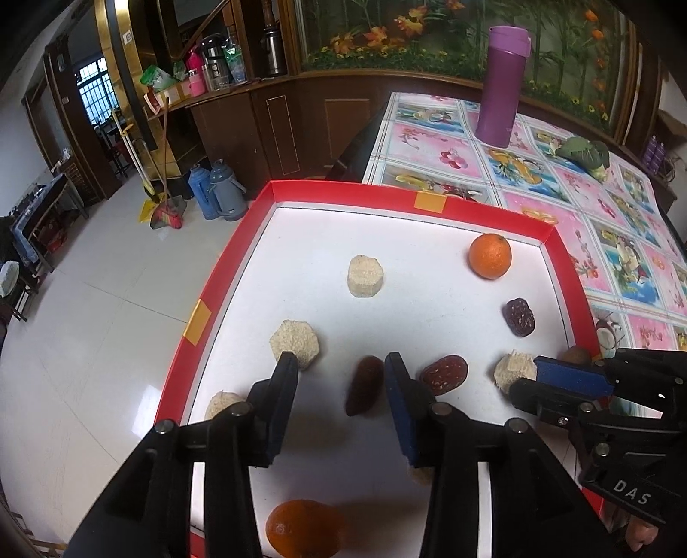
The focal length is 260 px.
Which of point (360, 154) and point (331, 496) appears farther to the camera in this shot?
point (360, 154)

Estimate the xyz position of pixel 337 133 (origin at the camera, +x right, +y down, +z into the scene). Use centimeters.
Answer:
(-1.9, -83.1, 122.6)

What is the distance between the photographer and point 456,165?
28.9 cm

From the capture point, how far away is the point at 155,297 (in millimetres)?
1196

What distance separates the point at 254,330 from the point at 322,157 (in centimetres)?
145.7

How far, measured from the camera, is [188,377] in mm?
127

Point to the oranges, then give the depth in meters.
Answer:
(490, 256), 0.158 meters

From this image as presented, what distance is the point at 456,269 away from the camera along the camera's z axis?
7.13 inches

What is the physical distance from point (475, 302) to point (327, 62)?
1.36 m

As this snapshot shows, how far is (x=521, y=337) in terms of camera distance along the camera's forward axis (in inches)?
5.83

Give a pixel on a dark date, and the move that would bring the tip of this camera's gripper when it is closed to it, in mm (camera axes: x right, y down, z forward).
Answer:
(365, 384), offset (13, 14, 0)

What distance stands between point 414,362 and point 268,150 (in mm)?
1443

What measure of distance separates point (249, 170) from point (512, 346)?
61.35 inches

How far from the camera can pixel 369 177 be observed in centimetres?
25.6

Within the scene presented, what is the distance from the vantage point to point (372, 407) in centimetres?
12.9

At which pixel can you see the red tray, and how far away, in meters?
(258, 206), 0.194 meters

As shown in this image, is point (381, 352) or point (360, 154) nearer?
point (381, 352)

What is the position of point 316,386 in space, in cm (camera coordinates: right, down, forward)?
(-1.3, 5.2, 13.7)

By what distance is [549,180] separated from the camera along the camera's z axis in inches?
10.94
